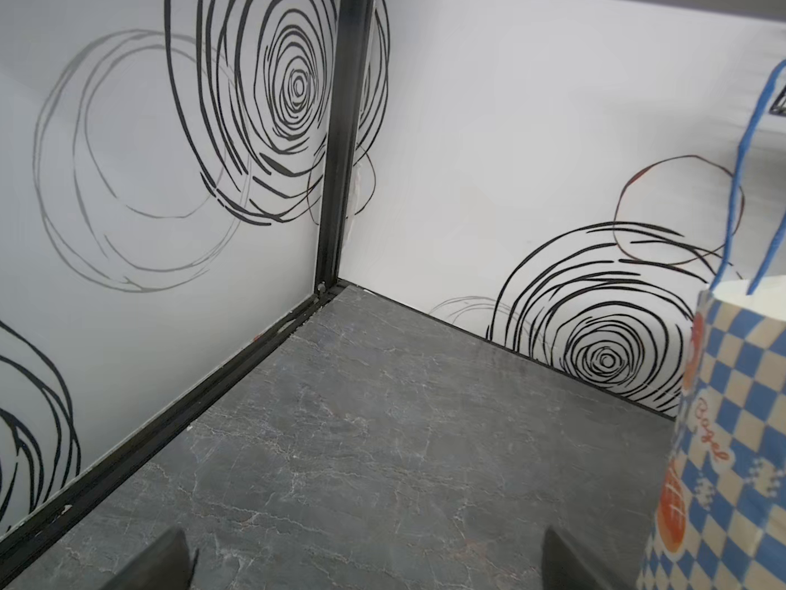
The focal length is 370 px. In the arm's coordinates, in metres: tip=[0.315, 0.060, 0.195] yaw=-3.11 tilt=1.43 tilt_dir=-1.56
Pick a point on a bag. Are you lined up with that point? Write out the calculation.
Bag: at (774, 565)
Where the gripper would land if it went straight down: below the image
Offset right in the image ≈ 0.156 m
Offset up in the image ≈ 0.016 m
Image right, in the arm's axes = (cos(yaw), sin(yaw)) = (cos(-3.11), sin(-3.11)) = (-1.000, -0.032)
Image up, in the arm's axes = (-sin(yaw), cos(yaw)) = (0.032, -1.000)
Move = offset right * image right + offset up * image up = 0.156 * (-1.000, -0.032) + 0.016 * (0.032, -1.000) = (-0.155, -0.021) m
Target = tip + move = (0.315, 0.060) + (-0.155, -0.021) = (0.160, 0.039) m
Distance to move = sqrt((-0.155)^2 + (-0.021)^2) = 0.156 m
Lined up (within 0.02 m)? 0.156 >= 0.02, so no
